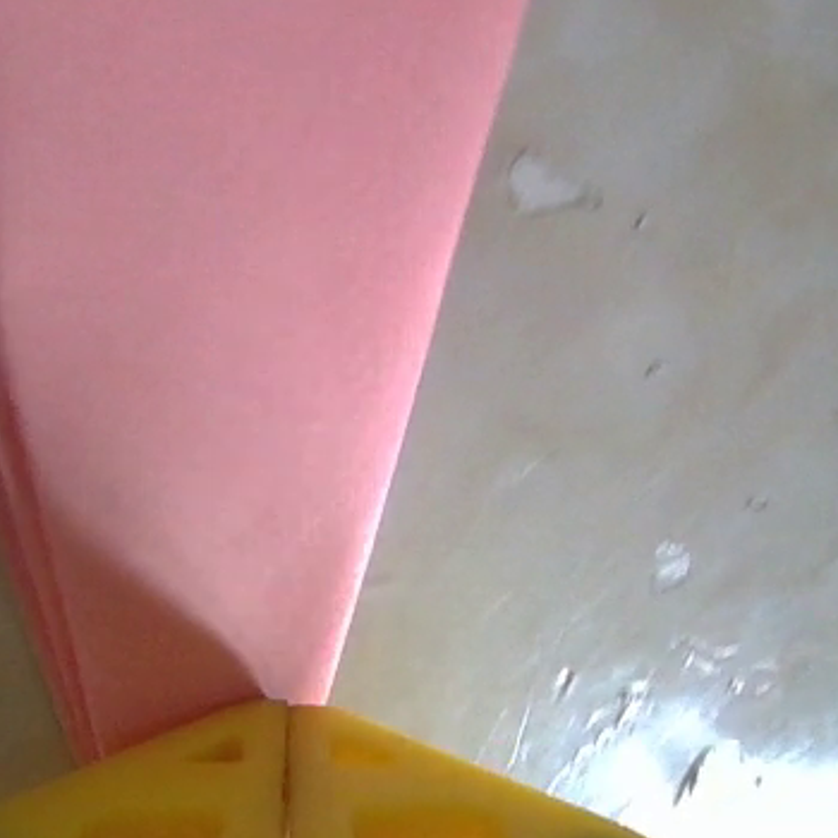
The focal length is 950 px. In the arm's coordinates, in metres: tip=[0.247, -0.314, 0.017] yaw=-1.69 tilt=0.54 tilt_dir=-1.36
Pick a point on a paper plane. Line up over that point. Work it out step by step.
Paper plane: at (223, 185)
Spot straight below the gripper: (275, 736)
Offset right in the image ≈ -0.007 m
Offset up in the image ≈ 0.055 m
Image right, in the arm's axes = (cos(yaw), sin(yaw)) = (cos(-1.69), sin(-1.69)) = (-0.119, -0.993)
Image up, in the arm's axes = (-sin(yaw), cos(yaw)) = (0.993, -0.119)
Move = offset right × image right + offset up × image up = -0.007 × (-0.119, -0.993) + 0.055 × (0.993, -0.119) = (0.055, 0.000) m
Goal = tip + move = (0.247, -0.314) + (0.055, 0.000) = (0.302, -0.314) m
Distance to move = √(0.055² + 0.000²) = 0.055 m
Lined up already (within 0.02 m)? 0.055 ≥ 0.02, so no
